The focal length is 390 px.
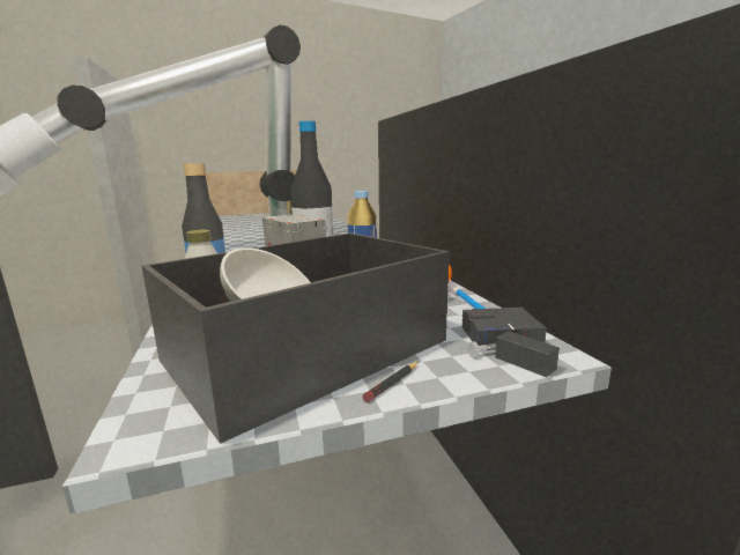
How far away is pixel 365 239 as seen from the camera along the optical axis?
0.597 metres

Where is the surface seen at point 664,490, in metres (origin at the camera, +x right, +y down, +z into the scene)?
(0.553, 0.401, 0.741)

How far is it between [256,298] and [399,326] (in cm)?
18.4

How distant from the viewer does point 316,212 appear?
71.9cm

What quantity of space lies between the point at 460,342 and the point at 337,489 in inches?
47.45

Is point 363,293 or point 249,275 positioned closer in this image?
point 363,293

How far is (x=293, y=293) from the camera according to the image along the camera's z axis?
0.352m

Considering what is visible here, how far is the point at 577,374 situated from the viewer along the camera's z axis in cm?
43.5

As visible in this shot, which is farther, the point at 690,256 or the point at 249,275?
the point at 690,256

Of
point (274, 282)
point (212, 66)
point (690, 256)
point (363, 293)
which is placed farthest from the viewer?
point (212, 66)

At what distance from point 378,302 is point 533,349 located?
17.7 cm

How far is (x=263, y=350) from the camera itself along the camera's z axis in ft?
1.127

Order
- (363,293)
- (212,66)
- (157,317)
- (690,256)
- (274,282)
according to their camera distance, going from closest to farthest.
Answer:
(363,293)
(157,317)
(274,282)
(690,256)
(212,66)

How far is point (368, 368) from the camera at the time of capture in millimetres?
434

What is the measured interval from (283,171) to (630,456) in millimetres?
908

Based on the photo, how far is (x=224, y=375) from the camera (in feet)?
1.065

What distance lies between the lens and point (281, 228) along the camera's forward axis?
0.604 m

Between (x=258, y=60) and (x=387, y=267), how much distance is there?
55.0cm

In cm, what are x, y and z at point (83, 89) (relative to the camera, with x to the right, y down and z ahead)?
(-45.8, -30.1, 63.1)

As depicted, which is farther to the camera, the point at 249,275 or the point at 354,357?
the point at 249,275

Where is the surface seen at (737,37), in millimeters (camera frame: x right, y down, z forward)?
(527, -344, 566)

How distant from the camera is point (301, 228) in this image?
23.32 inches

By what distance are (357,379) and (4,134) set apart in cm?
64.7
